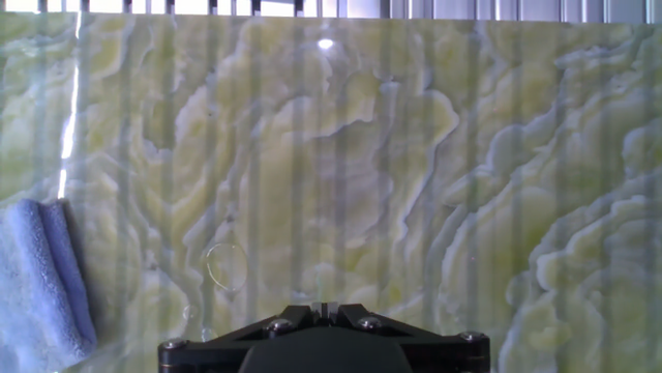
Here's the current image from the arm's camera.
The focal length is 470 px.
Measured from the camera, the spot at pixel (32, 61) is 0.44 m away.
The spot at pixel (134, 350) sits 0.43 m from the camera.
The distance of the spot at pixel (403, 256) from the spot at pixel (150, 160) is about 0.25 m.
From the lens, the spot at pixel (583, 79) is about 0.43 m away.
